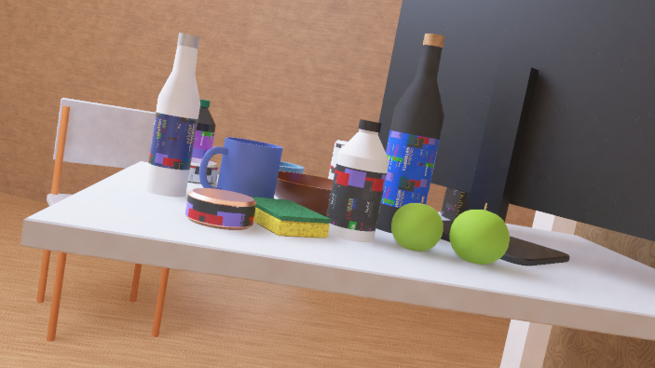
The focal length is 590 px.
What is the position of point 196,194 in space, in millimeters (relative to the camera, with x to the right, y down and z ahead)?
(-158, 12, 710)

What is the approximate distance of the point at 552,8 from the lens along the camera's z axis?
2.925ft

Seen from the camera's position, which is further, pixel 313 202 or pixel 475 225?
pixel 313 202

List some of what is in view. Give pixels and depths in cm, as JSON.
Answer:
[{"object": "sponge", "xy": [290, 219], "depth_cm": 72.8}, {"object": "mug", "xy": [245, 167], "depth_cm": 81.8}, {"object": "bottle", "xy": [358, 185], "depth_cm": 77.0}]

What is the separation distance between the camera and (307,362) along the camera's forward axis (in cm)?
235.6

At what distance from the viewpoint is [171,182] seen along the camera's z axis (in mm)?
846

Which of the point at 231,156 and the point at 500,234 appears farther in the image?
the point at 231,156

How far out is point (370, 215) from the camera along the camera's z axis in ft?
2.564

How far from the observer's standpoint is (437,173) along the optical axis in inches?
40.24

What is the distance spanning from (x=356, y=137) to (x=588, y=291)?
35.1cm

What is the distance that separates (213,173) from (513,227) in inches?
24.11

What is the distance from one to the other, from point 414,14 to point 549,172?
0.388m

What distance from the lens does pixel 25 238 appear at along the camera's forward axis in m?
0.595

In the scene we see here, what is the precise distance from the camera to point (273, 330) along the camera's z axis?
2.626 meters

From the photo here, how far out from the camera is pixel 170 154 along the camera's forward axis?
2.752 ft

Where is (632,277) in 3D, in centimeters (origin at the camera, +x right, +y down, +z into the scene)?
(46.0, 14.1, 90.1)

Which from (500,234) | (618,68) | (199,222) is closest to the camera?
(199,222)

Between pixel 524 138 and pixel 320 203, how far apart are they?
1.080ft
